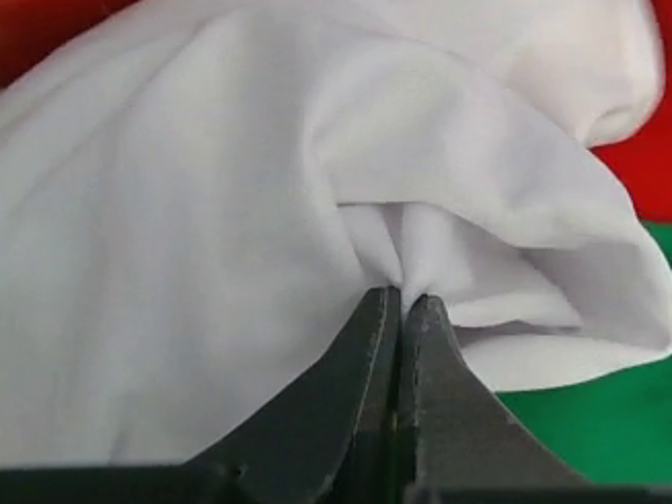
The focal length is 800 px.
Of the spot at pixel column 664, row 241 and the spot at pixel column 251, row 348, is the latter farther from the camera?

No.

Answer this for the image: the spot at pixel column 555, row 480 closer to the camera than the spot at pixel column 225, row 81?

Yes.

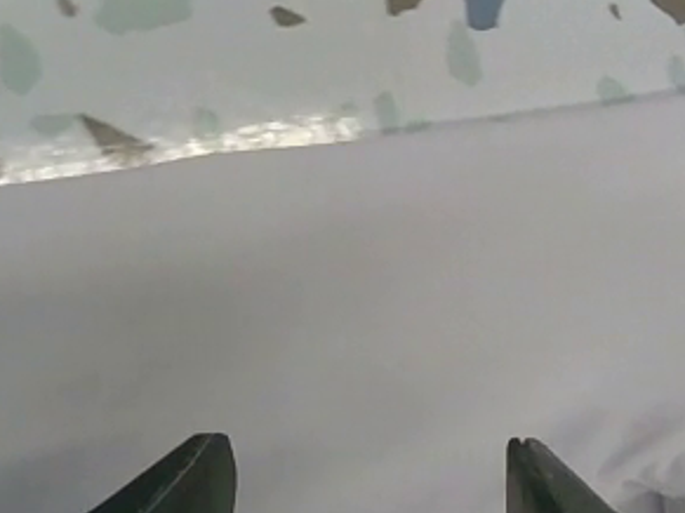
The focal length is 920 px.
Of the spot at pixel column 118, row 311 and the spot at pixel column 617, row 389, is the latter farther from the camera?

Yes.

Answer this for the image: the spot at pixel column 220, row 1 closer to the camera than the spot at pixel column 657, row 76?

Yes.

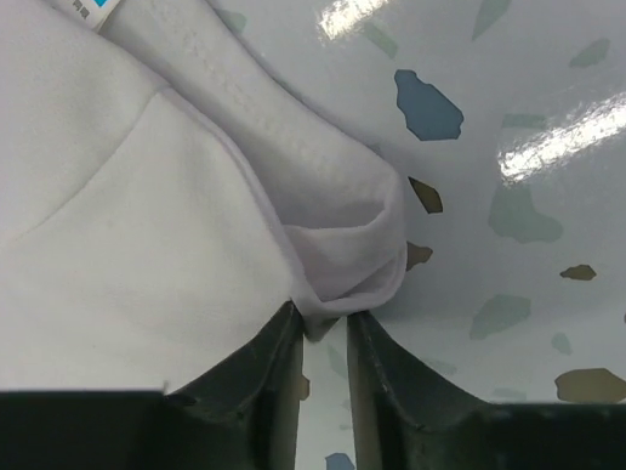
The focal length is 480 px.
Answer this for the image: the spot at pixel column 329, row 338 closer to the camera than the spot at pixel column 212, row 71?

No.

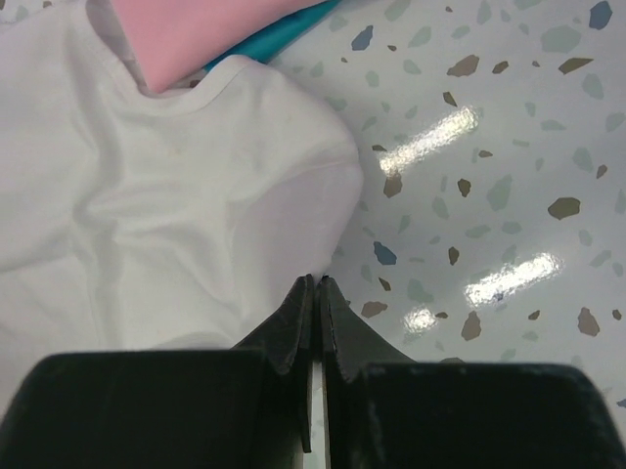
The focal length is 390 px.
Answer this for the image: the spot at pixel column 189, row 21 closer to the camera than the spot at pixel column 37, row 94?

Yes.

